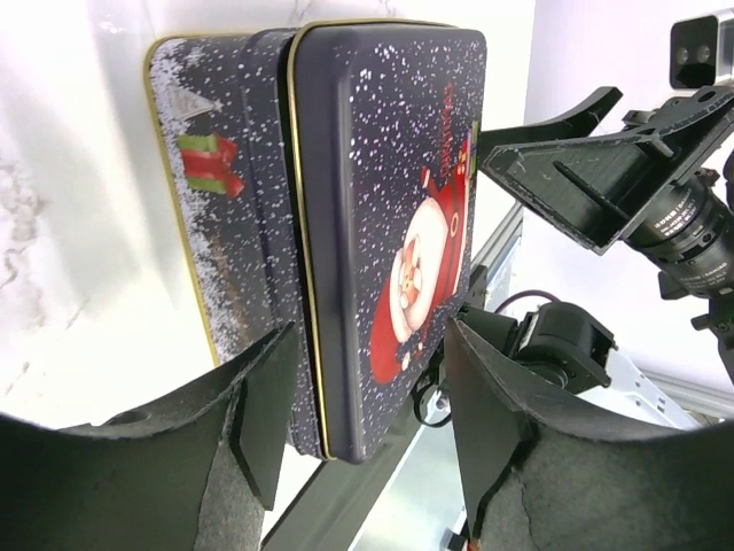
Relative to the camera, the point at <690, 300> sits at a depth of 65.8 cm.
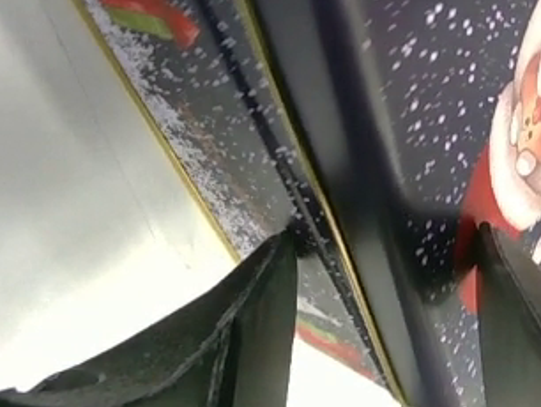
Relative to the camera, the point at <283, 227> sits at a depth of 13.9 cm.
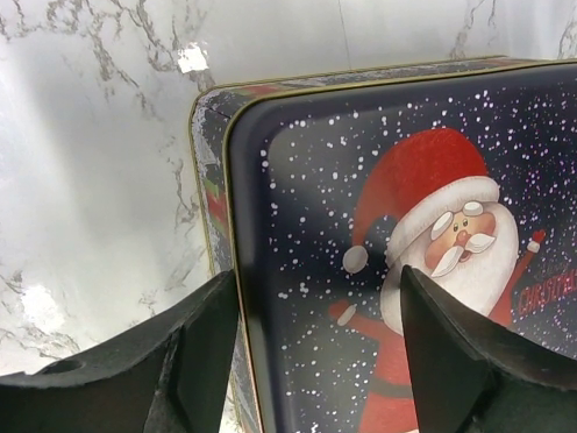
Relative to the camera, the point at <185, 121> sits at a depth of 16.7 cm.
